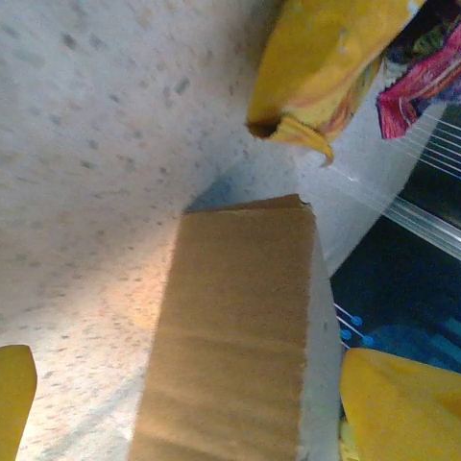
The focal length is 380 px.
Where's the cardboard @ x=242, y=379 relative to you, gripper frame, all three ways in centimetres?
right: 1.8 centimetres, down: 2.4 centimetres and forward: 1.7 centimetres
